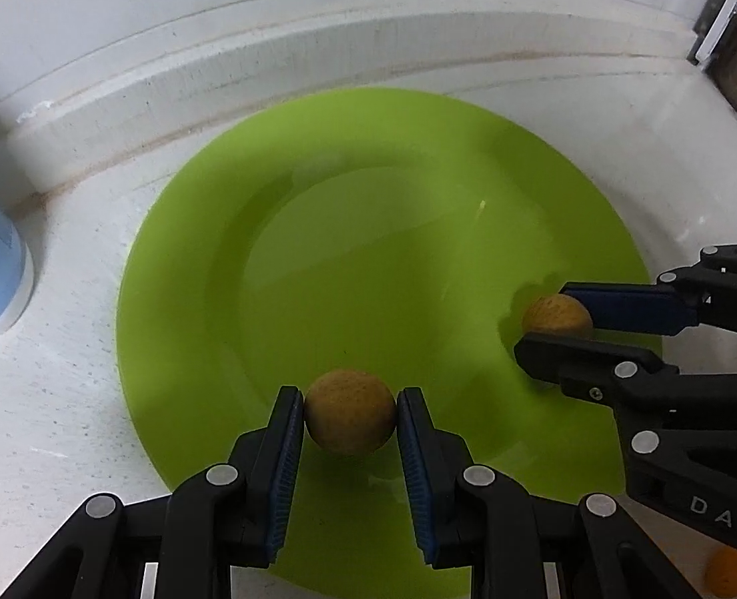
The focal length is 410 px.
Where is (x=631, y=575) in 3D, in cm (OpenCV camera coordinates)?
(4.7, 4.8, 4.8)

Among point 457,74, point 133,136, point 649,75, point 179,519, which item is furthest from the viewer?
point 649,75

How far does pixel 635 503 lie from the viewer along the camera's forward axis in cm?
13.2

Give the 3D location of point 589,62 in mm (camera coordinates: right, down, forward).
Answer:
(202, -210, 283)

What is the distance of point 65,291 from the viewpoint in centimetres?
15.1

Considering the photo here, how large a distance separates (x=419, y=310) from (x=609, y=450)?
0.093 m

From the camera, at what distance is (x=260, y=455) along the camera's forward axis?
0.274 feet

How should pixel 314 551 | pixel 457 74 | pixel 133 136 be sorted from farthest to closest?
pixel 457 74 > pixel 133 136 > pixel 314 551

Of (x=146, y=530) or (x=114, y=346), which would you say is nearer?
(x=146, y=530)

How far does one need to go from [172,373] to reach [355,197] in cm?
10.6

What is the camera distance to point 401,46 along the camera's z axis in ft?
0.706

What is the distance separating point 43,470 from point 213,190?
0.459 ft

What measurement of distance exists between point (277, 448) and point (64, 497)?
0.365 feet

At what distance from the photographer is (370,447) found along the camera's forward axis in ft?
0.373

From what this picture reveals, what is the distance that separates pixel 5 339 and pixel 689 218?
1.323 ft

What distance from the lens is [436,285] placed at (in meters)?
0.163

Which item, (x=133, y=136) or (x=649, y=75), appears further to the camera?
(x=649, y=75)

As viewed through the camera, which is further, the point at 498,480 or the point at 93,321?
the point at 93,321

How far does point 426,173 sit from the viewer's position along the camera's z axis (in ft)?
0.613

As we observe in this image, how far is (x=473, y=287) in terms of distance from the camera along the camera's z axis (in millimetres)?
164

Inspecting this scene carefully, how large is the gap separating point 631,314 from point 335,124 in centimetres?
15.3

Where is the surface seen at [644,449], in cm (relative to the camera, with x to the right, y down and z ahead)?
(6.2, 3.3, 7.2)

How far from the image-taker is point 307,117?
0.588ft
